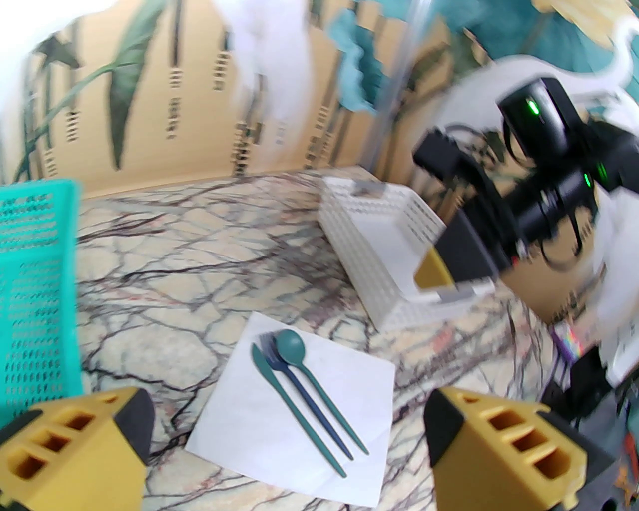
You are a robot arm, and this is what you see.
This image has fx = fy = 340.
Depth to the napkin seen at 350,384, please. 361 millimeters
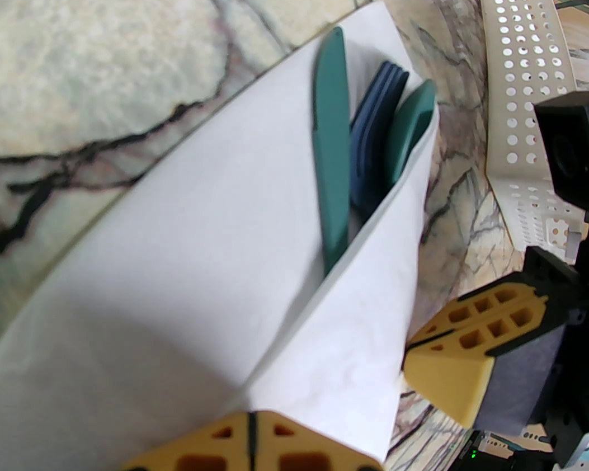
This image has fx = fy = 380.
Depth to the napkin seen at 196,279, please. 78 millimeters
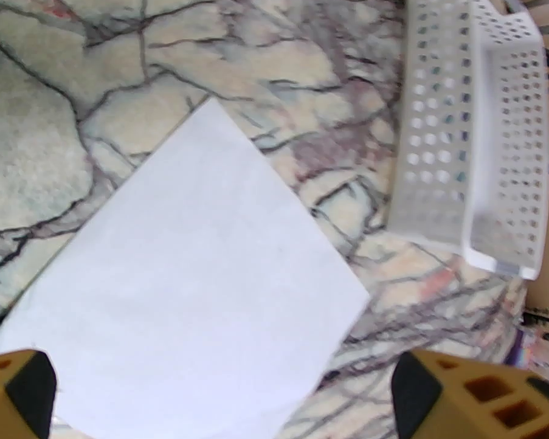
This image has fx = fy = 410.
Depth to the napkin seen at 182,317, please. 226 millimeters
